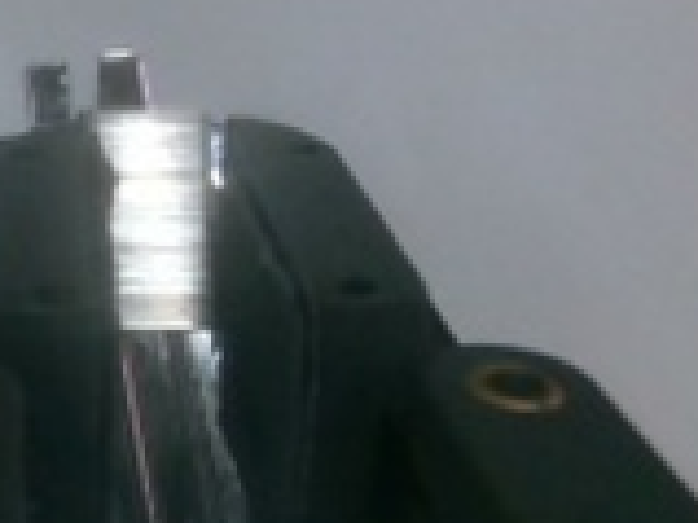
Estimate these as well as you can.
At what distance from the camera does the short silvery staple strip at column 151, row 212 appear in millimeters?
Estimated at 94 mm.

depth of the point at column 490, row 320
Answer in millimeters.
The depth is 176 mm.

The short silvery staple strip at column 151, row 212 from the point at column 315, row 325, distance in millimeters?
Close to 25 mm.

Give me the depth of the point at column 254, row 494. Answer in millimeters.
87 mm or so.

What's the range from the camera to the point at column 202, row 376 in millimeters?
About 94 mm from the camera.

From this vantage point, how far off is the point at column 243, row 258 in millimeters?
87 mm from the camera.

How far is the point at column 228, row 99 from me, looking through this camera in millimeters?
Estimated at 183 mm.

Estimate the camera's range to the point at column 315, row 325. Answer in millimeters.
76 mm, roughly.

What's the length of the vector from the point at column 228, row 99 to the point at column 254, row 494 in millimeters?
~106 mm

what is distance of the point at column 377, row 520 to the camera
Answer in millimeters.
I'd say 81 mm.

